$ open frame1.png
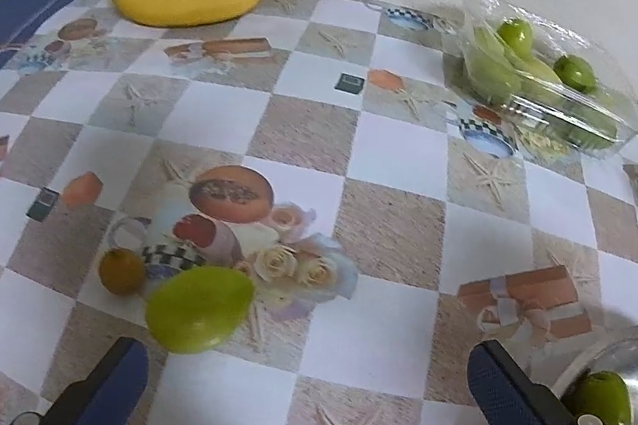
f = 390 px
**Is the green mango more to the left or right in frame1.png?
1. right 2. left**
2

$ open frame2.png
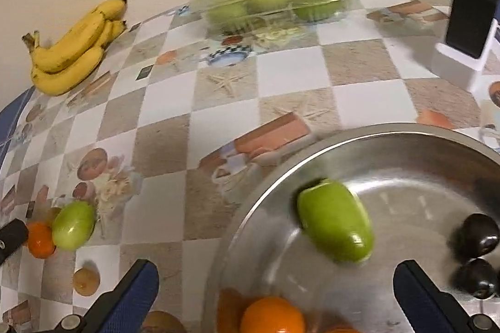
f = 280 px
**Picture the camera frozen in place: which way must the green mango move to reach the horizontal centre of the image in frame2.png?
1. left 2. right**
1

